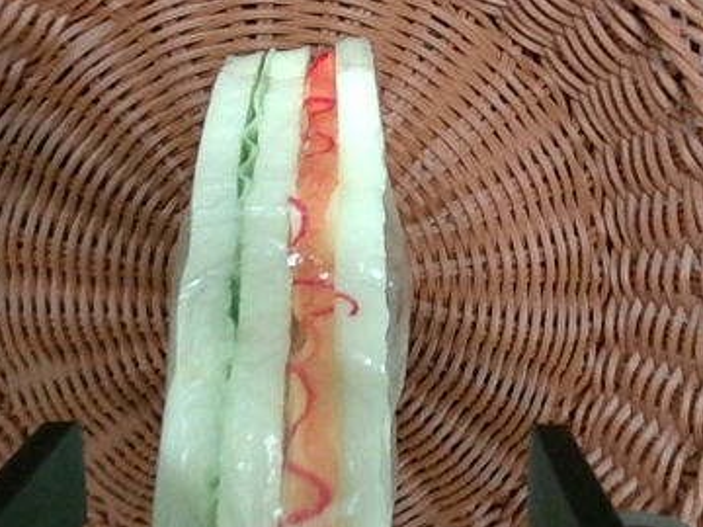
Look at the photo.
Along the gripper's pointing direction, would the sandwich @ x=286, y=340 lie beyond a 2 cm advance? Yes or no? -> no
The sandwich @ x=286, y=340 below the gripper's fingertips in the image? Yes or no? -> no
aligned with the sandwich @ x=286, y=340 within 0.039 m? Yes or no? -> yes
